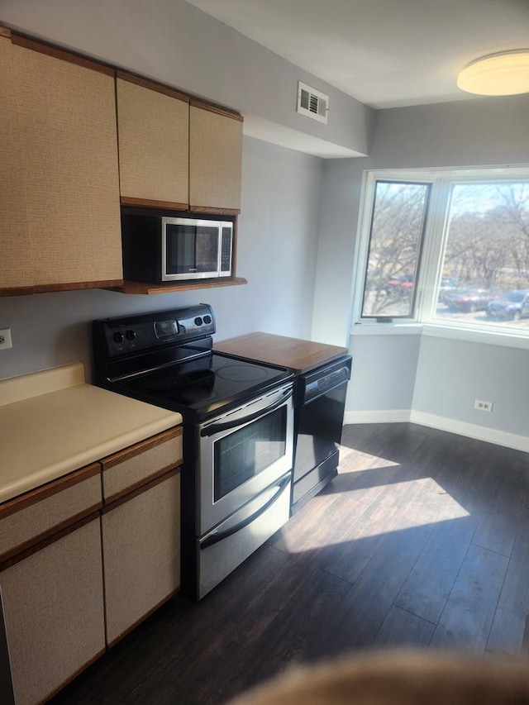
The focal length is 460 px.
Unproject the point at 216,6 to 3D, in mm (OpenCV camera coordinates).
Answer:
(-189, -1379, 1825)

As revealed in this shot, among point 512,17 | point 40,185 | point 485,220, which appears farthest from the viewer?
point 485,220

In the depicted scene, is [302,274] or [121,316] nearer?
[121,316]

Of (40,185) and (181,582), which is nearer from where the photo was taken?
(40,185)

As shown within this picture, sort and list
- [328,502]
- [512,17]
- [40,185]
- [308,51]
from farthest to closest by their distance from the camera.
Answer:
[328,502] > [308,51] > [512,17] > [40,185]

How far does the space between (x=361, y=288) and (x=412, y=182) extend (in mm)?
919

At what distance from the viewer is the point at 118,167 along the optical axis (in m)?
1.72

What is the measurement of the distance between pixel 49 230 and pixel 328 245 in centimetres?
254

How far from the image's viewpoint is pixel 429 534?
8.39ft

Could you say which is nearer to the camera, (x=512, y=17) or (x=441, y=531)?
(x=512, y=17)

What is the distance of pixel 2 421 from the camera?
163cm

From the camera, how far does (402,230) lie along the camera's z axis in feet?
12.4

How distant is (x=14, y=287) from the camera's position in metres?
1.47

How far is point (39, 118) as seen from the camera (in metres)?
1.45

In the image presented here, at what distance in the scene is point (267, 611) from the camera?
6.55 ft

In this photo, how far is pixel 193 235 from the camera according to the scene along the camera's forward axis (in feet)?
6.89

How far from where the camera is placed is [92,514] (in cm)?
151

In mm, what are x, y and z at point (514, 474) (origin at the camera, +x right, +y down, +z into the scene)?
(1763, 863, 3232)

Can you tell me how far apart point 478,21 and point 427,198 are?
194 centimetres

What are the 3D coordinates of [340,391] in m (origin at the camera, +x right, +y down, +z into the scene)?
(0.48, 0.24, 2.87)

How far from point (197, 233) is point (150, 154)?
1.33 ft

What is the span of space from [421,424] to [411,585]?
2038 mm

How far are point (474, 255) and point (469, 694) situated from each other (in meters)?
3.88
